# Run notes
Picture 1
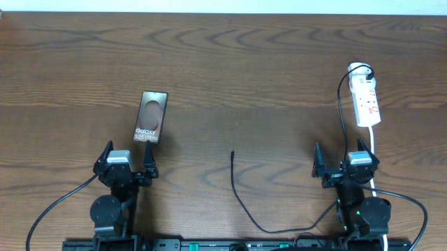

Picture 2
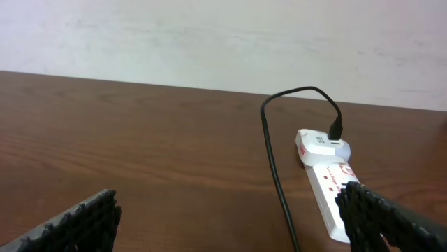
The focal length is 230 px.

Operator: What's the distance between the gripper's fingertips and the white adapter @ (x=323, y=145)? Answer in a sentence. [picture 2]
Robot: The gap between the jaw tips and the white adapter @ (x=323, y=145) is about 27.7cm.
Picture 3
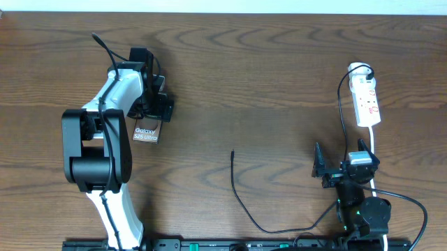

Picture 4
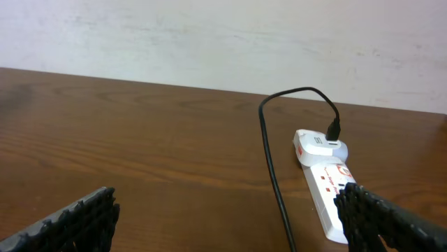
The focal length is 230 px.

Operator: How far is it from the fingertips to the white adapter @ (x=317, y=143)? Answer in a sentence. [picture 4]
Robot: The separation between the fingertips and the white adapter @ (x=317, y=143) measures 27.9cm.
